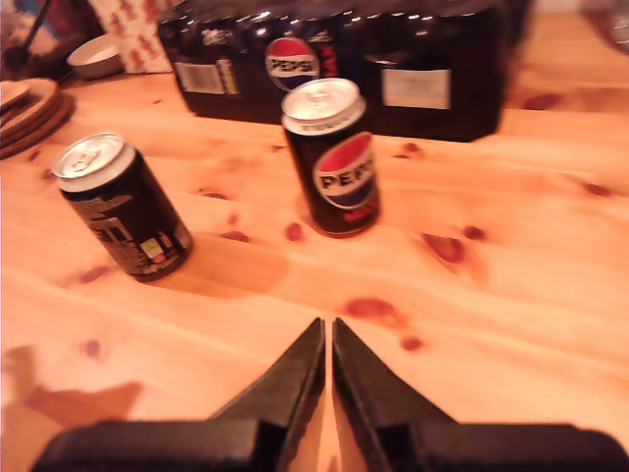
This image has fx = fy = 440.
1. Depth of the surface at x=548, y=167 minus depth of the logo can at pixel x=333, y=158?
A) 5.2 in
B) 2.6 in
B
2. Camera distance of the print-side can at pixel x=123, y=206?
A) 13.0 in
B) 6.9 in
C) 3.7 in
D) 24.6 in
A
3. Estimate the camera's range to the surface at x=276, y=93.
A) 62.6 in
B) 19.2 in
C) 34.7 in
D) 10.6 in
B
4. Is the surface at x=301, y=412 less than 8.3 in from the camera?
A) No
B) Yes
B
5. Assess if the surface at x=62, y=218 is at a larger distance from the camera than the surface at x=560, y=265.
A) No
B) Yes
B
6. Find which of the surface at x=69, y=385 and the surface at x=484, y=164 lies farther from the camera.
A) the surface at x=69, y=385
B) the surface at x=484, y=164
B
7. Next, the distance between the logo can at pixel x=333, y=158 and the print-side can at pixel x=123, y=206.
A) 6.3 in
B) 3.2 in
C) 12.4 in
A
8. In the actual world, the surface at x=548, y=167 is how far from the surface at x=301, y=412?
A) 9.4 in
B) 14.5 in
B
